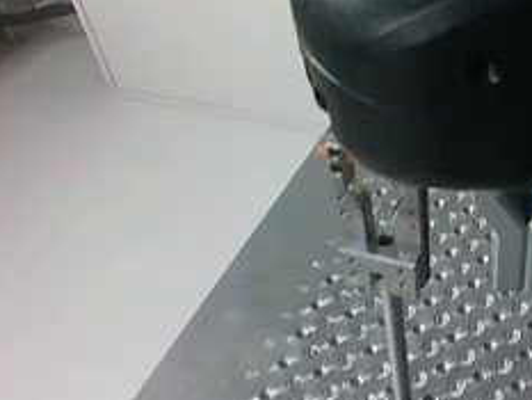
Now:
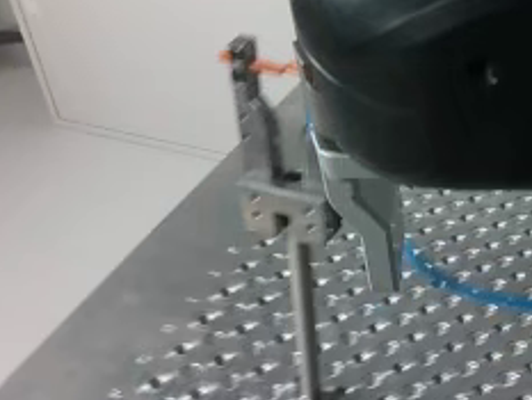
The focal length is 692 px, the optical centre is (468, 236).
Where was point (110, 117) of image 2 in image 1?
[165, 86]
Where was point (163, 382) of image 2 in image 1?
[271, 396]
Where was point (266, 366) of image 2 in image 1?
[360, 378]
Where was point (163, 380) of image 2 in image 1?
[271, 394]
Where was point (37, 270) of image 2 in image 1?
[112, 240]
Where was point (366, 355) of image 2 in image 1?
[447, 366]
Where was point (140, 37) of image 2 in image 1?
[189, 7]
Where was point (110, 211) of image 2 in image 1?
[174, 179]
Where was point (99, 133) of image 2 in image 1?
[156, 102]
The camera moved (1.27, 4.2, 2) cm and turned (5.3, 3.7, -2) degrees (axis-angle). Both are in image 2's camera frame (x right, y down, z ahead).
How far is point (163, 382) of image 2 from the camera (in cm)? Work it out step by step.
Match in image 1: (271, 396)
Lens distortion: small
Without the rotation = (271, 396) rotated by (-5.3, -3.7, 2) degrees = (209, 461)
Disparity in y = 461 − 382 = 79 px
Pixels from centre = 461 − 236 = 225 px
Depth = (focal length × move down − pixels from centre × move ahead) ÷ disparity = (692 × 4.2 − 225 × 2) ÷ 79 = (2906.4 − 450) ÷ 79 = 2456.4 ÷ 79 = 31.1 cm
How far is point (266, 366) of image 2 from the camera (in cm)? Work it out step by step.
Match in image 1: (360, 378)
Lens distortion: small
Without the rotation = (360, 378) rotated by (-5.3, -3.7, 2) degrees = (304, 444)
Disparity in y = 444 − 366 = 78 px
Pixels from centre = 444 − 236 = 208 px
Depth = (focal length × move down − pixels from centre × move ahead) ÷ disparity = (692 × 4.2 − 208 × 2) ÷ 78 = (2906.4 − 416) ÷ 78 = 2490.4 ÷ 78 = 31.9 cm
